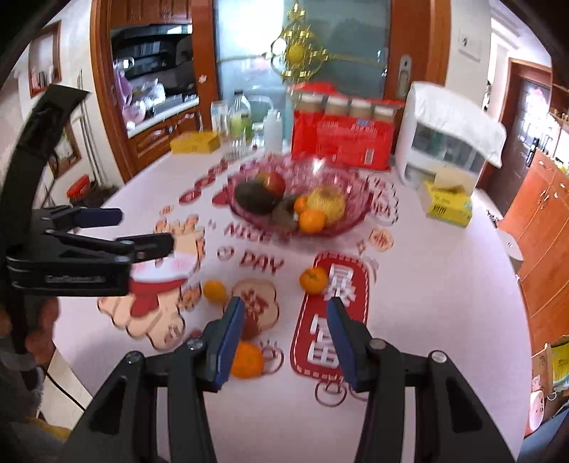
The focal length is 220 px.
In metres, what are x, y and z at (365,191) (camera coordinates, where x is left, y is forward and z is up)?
(-0.151, 0.381, 0.101)

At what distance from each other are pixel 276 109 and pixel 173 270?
64.6cm

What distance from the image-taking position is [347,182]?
0.427 metres

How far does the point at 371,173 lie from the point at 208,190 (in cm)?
43.6

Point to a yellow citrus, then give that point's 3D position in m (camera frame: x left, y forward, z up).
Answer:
[214, 291], at (0.097, 0.282, -0.063)

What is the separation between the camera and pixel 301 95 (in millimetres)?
460

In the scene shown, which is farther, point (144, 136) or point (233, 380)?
point (144, 136)

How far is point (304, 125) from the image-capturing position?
0.497 meters

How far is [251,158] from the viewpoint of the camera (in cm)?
60.7

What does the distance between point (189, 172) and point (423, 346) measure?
2.218 feet

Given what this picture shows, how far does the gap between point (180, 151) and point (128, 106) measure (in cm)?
100.6

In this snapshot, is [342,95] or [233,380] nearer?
[233,380]

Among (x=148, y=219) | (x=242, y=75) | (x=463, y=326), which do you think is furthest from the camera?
(x=242, y=75)

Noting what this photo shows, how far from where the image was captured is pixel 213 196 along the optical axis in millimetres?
475

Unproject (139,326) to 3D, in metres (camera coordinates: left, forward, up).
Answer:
(0.223, 0.261, -0.123)

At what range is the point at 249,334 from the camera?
9.97 inches

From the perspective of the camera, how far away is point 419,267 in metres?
0.338

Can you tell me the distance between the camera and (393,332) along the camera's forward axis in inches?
10.38

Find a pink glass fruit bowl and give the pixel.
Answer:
(356, 185)
